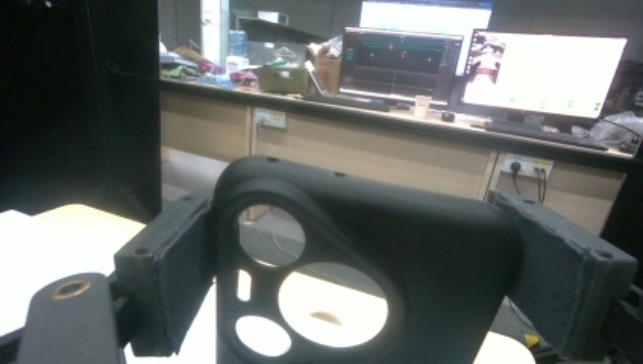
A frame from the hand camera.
What's the depth to the case at x=425, y=258?
81 mm
Estimate the distance from the camera to the spot at x=310, y=255.
84 mm
Range to the spot at x=448, y=146?
1443 mm
What is the distance between the camera and the spot at x=382, y=226?
80 mm
Is the spot at x=505, y=144 more in the foreground than the spot at x=219, y=200?
No
